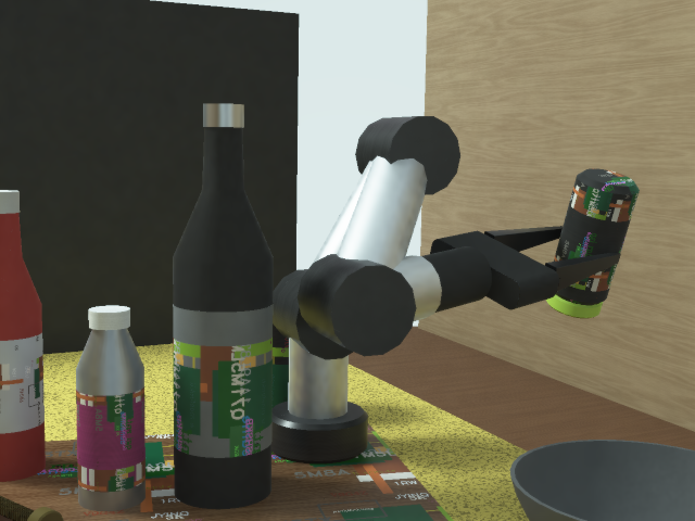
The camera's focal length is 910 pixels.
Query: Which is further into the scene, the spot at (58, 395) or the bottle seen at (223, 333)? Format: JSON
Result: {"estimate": "spot at (58, 395)"}
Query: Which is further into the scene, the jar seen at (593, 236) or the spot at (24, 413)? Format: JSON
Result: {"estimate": "jar seen at (593, 236)"}
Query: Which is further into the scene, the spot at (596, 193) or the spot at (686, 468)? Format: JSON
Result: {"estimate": "spot at (596, 193)"}
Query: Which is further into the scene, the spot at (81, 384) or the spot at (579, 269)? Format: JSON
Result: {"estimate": "spot at (579, 269)"}
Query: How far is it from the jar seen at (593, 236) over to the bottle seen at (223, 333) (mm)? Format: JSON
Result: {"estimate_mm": 396}
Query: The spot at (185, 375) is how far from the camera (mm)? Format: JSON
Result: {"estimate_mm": 675}
